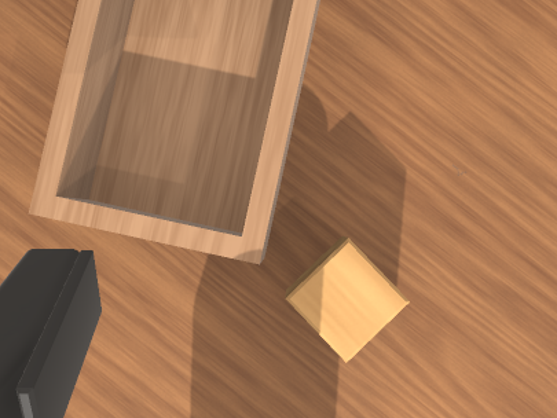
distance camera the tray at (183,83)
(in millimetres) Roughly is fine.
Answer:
227
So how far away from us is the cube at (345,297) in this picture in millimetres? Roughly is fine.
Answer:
200
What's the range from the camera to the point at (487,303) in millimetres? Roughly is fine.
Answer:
226
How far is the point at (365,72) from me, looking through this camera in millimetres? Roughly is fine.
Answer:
229
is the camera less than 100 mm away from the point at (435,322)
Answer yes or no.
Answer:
no
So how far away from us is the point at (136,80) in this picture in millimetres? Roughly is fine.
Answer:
227
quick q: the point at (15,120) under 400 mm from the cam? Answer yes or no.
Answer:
yes
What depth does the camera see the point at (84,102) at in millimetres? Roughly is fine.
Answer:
201
